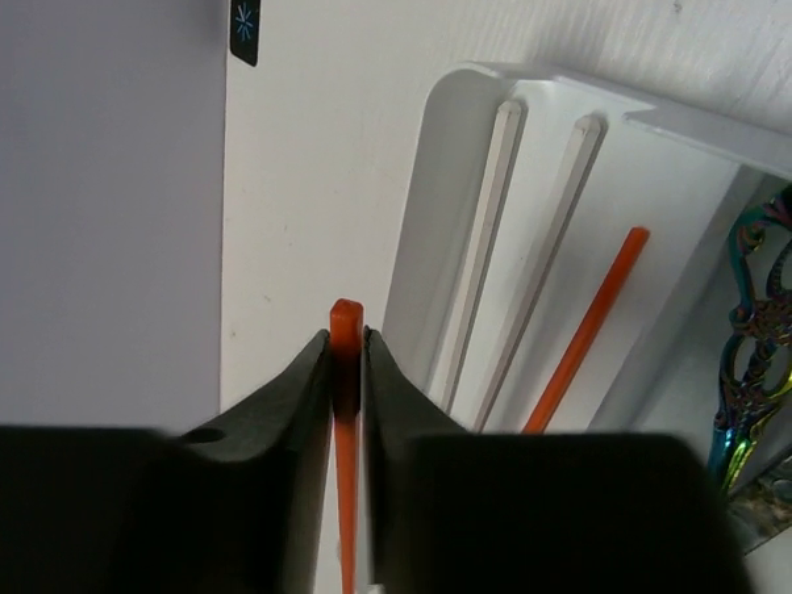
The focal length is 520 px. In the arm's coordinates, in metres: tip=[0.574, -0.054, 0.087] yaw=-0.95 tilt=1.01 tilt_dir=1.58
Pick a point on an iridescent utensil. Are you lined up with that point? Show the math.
Iridescent utensil: at (749, 400)
Spot straight below the gripper: (501, 290)
Error right in the image ≈ 0.082 m
Error up in the image ≈ 0.001 m
Image right, in the arm's axes = (cos(yaw), sin(yaw)) = (cos(-0.95), sin(-0.95)) = (0.582, -0.813)
Image up, in the arm's axes = (-sin(yaw), cos(yaw)) = (0.813, 0.582)
Move = error right * image right + error up * image up = 0.082 * (0.582, -0.813) + 0.001 * (0.813, 0.582) = (0.049, -0.066) m
Goal = tip + move = (0.574, -0.054) + (0.049, -0.066) = (0.623, -0.120) m
Distance to move = sqrt(0.049^2 + (-0.066)^2) = 0.082 m
Lined up (within 0.02 m)? 0.082 >= 0.02, so no
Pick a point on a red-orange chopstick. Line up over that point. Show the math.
Red-orange chopstick: at (638, 235)
Spot straight below the gripper: (501, 290)
Error right in the image ≈ 0.045 m
Error up in the image ≈ 0.032 m
Image right, in the arm's axes = (cos(yaw), sin(yaw)) = (cos(-0.95), sin(-0.95)) = (0.582, -0.813)
Image up, in the arm's axes = (-sin(yaw), cos(yaw)) = (0.813, 0.582)
Move = error right * image right + error up * image up = 0.045 * (0.582, -0.813) + 0.032 * (0.813, 0.582) = (0.052, -0.018) m
Goal = tip + move = (0.574, -0.054) + (0.052, -0.018) = (0.626, -0.072) m
Distance to move = sqrt(0.052^2 + (-0.018)^2) = 0.055 m
Lined up before moving (within 0.02 m)? 0.055 >= 0.02, so no
